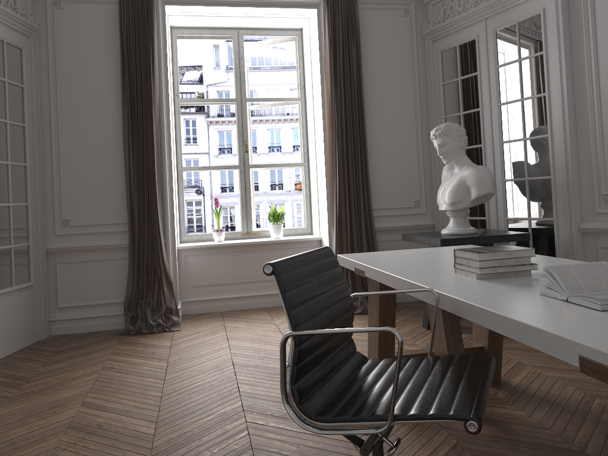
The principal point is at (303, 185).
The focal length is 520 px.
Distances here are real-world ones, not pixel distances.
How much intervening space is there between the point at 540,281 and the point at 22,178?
13.3 ft

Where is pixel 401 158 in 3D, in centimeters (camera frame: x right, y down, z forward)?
(101, -28, 541)

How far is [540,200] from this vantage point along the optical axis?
4.27 metres

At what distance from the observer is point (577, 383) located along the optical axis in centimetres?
292

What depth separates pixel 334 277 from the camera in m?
1.84

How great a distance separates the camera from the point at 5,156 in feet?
13.7

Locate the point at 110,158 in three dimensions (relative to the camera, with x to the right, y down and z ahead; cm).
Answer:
(-179, -25, 484)

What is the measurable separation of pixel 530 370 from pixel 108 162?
12.5 feet

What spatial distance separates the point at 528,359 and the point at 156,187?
131 inches

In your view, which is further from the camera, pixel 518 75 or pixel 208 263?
pixel 208 263

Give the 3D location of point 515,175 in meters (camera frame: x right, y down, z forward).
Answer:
(1.80, -0.08, 4.48)

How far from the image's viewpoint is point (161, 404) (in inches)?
115

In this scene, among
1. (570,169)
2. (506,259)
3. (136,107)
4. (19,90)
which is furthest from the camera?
(136,107)

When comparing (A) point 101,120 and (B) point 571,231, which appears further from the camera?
(A) point 101,120

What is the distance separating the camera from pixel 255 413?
2.72 metres

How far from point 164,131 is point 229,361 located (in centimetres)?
228

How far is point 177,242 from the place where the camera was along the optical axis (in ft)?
17.3

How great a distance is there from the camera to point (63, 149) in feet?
15.6

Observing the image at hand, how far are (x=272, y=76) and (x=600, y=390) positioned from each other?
22.8 ft

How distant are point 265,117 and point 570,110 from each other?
5442mm

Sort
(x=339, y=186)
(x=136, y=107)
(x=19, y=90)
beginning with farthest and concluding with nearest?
(x=339, y=186), (x=136, y=107), (x=19, y=90)

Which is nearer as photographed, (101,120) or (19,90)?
(19,90)

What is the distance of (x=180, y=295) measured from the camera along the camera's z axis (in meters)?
5.26
